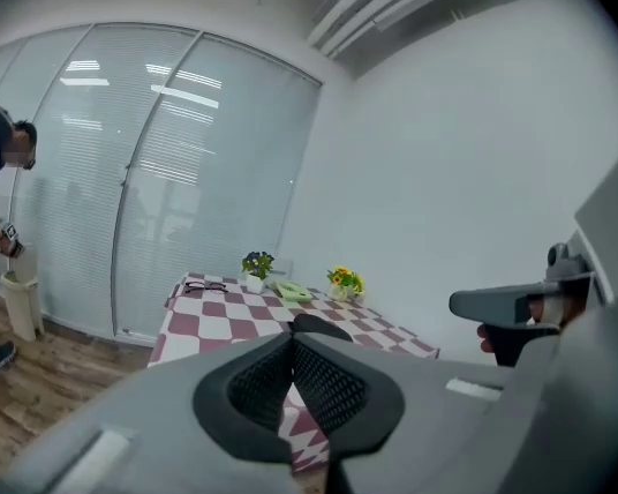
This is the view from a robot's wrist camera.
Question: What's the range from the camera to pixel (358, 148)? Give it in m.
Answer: 1.067 meters

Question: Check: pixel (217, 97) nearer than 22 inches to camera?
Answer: no

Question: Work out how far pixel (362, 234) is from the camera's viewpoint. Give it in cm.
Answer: 91.5 centimeters

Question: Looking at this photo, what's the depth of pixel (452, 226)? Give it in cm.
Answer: 56.2 centimeters

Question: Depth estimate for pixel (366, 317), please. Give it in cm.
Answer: 65.3 centimeters

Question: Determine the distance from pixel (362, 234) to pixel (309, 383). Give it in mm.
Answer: 893 millimeters

